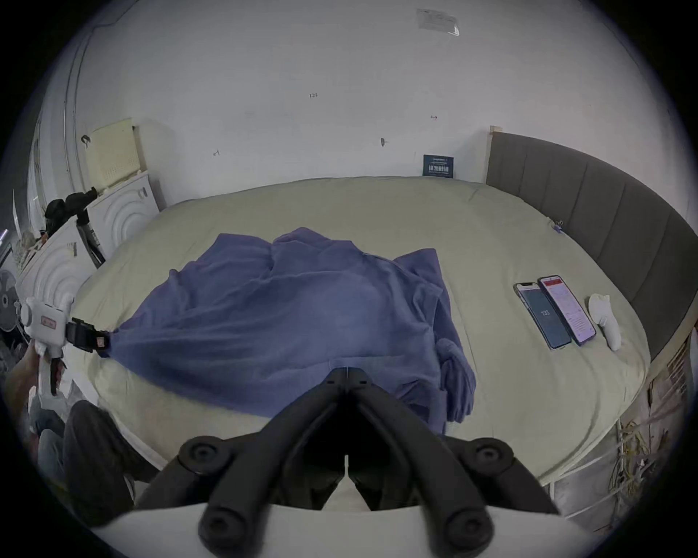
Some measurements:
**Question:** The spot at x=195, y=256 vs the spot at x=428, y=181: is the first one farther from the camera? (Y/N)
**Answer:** N

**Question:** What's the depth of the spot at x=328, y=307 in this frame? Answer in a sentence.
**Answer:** The z-distance from the camera to the spot at x=328, y=307 is 0.265 metres.

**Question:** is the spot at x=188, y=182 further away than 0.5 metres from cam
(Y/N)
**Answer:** Y

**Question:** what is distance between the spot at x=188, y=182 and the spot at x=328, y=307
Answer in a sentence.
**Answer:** From the spot at x=188, y=182 to the spot at x=328, y=307 it is 1.479 metres.

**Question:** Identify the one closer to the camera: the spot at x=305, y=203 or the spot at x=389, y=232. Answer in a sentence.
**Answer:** Of the spot at x=305, y=203 and the spot at x=389, y=232, the lower depth value goes to the spot at x=389, y=232.

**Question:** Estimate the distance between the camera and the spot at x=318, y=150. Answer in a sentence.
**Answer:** The camera sees the spot at x=318, y=150 at a depth of 0.947 metres.

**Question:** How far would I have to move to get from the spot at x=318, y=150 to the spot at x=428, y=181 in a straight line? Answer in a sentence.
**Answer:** The 3D distance between the spot at x=318, y=150 and the spot at x=428, y=181 comes to 0.582 metres.

